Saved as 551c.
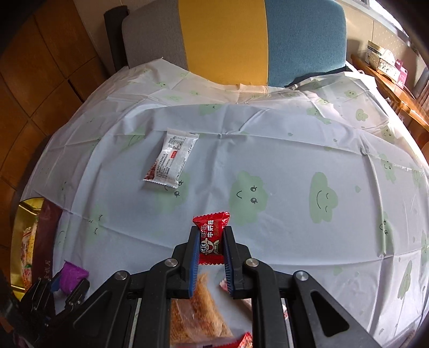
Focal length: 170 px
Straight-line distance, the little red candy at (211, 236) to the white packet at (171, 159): 138 mm.
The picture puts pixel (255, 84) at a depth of 628 mm.
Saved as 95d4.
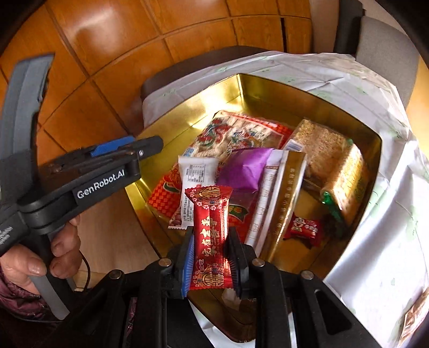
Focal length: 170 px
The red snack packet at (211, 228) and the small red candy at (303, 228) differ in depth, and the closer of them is the red snack packet.
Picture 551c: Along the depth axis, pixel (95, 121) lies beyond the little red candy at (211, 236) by 245 mm.
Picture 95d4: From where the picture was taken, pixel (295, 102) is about 217 mm away.
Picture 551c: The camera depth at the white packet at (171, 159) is 216 mm.
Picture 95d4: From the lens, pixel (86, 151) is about 133 mm away.
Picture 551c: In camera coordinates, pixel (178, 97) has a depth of 451 mm.
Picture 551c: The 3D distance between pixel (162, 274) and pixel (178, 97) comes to 503 mm.
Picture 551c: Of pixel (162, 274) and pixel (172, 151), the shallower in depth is pixel (162, 274).
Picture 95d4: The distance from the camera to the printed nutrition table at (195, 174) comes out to 190 mm.
